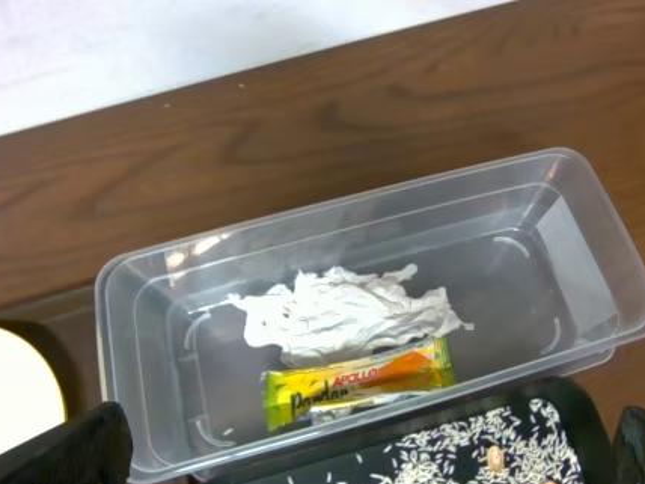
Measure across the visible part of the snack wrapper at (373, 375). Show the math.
Actual span ≈ 13.4 cm
Edges: (264, 402), (449, 357)
Span in pixels = √((449 − 264)² + (402 − 357)²) = 190 px
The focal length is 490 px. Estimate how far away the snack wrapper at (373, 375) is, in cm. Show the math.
Distance from the camera = focal length × actual span ÷ span in pixels = 490 × 13.4 ÷ 190 = 34.6 cm
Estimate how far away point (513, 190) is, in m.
0.35
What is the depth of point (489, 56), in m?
0.49
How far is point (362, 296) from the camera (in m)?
0.36
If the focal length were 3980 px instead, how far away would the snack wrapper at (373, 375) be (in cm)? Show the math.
Distance from the camera = focal length × actual span ÷ span in pixels = 3980 × 13.4 ÷ 190 = 280.7 cm
